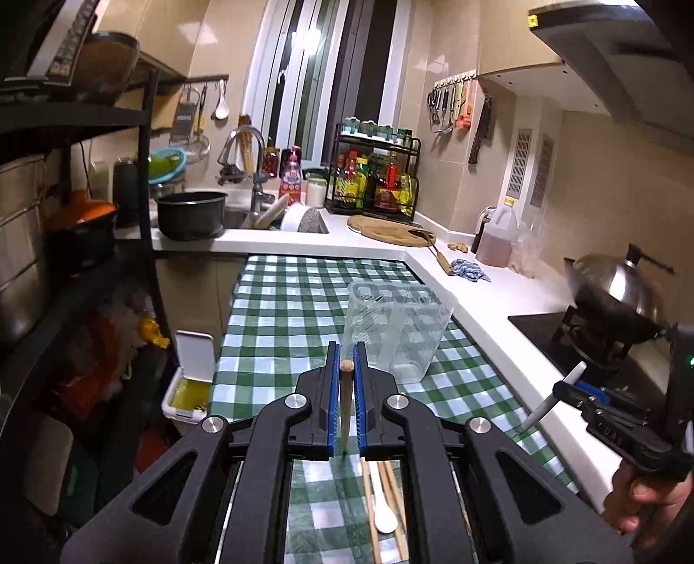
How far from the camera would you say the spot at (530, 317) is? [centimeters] About 53.7cm
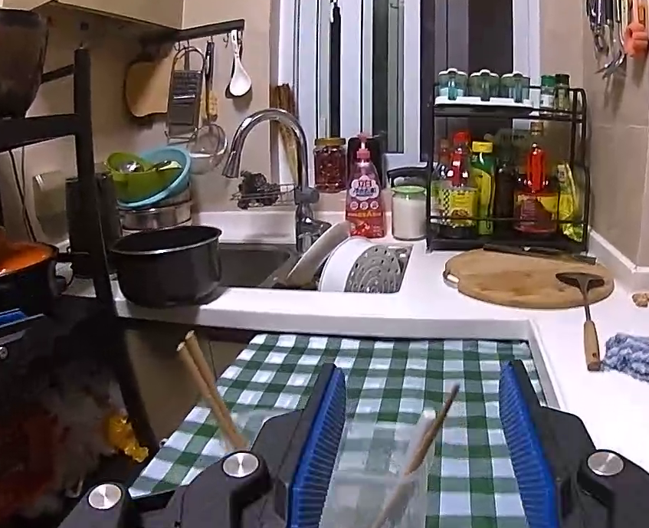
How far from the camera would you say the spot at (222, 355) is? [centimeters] About 90.0cm
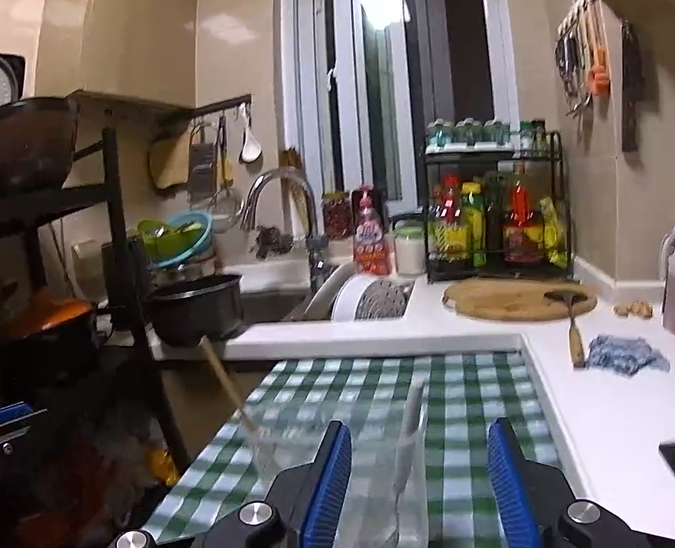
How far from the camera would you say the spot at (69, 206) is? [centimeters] About 71.6cm
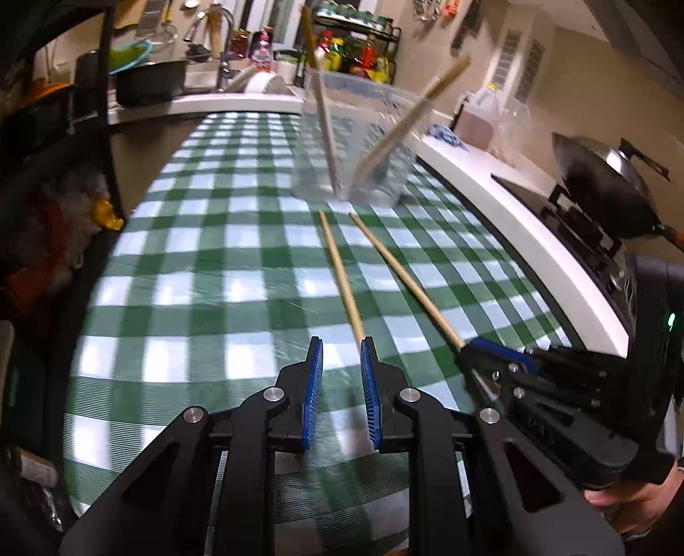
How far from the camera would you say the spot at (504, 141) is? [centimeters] About 69.0cm
